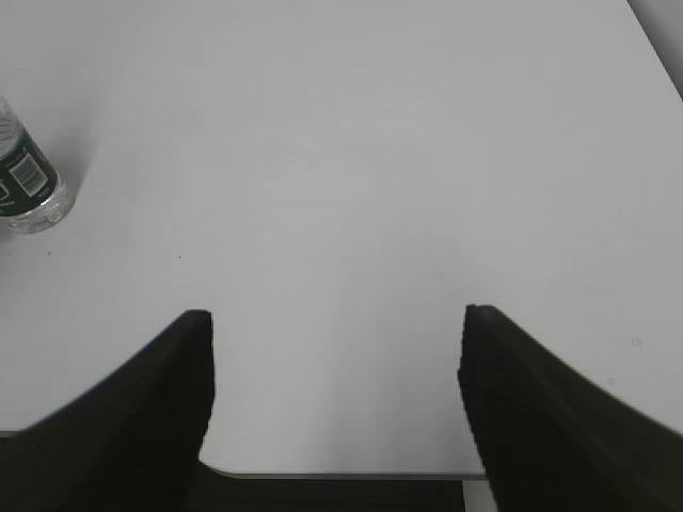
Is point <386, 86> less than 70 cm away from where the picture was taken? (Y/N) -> Y
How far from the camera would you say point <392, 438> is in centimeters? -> From where the picture was taken, point <392, 438> is about 32 cm away.
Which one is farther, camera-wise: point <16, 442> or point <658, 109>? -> Between point <16, 442> and point <658, 109>, the greater distance from the camera belongs to point <658, 109>.
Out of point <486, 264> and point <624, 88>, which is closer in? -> Depth-wise, of point <486, 264> and point <624, 88>, the nearer is point <486, 264>.
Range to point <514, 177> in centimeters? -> Seen from the camera, point <514, 177> lies at a depth of 44 cm.
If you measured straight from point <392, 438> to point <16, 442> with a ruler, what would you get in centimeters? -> From point <392, 438> to point <16, 442> it is 28 cm.
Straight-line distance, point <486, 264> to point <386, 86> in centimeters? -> The vector from point <486, 264> to point <386, 86> has a length of 22 cm.
